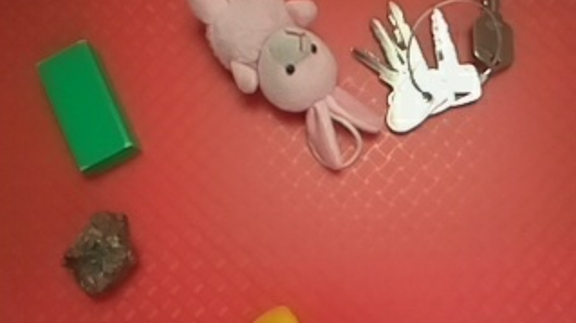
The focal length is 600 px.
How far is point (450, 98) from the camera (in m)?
0.294
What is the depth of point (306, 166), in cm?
29.3
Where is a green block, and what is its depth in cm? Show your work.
Location: (74, 80)
Edges: (59, 121), (115, 95)
Apparent size = √((115 - 59)² + (121 - 95)²) = 62 px
Physical size ≈ 3.0 cm
Distance = focal length · physical size / apparent size = 600 · 3.0 / 62 = 29.0 cm
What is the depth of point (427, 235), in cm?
29.1
